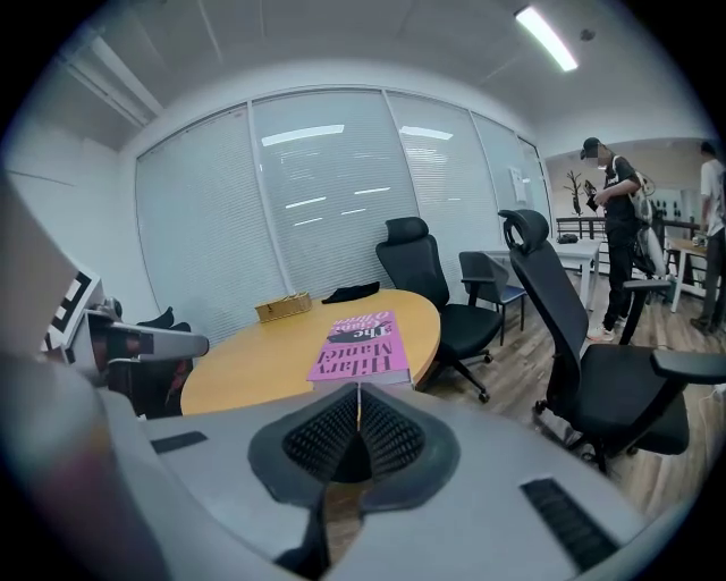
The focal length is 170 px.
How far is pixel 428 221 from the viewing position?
1.26 meters

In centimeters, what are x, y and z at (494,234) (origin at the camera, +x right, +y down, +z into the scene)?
(137.4, -66.9, 151.1)

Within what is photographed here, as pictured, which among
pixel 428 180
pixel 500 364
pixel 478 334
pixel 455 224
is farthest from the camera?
pixel 455 224

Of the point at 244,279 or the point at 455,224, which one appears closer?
the point at 244,279

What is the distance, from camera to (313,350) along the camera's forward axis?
46.7 cm

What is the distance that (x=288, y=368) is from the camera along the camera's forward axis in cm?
39.8

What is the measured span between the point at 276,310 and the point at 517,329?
6.535 feet

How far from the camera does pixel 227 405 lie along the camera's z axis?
0.920ft

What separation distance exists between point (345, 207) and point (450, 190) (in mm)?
970

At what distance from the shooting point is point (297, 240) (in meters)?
1.03

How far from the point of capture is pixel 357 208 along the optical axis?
109.7 centimetres

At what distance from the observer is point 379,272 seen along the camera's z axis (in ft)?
4.03

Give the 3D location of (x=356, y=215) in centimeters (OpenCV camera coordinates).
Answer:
(-5.3, -56.2, 110.4)

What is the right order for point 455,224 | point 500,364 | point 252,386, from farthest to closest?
point 455,224 > point 500,364 > point 252,386

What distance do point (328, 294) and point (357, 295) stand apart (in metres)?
0.34

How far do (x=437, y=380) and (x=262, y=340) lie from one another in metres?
1.12

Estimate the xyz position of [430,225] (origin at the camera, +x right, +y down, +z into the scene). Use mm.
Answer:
(531, -580, 1272)

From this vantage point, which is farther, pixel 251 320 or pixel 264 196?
pixel 251 320

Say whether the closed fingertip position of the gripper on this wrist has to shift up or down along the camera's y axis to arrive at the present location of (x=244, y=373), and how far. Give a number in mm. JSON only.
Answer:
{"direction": "down", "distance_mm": 163}

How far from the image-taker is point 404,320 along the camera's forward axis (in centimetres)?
52.1

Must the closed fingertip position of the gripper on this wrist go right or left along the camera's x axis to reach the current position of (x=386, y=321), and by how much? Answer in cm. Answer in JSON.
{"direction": "right", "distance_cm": 5.7}

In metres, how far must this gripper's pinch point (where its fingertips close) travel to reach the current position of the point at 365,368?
0.15

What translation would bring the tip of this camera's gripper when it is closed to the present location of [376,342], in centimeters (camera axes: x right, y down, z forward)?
(2.9, 3.2, 21.0)

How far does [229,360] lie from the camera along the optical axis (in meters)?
0.50

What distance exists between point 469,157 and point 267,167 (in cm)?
180.8

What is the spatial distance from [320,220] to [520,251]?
1.06 m

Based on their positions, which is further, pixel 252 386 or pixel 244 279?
pixel 244 279
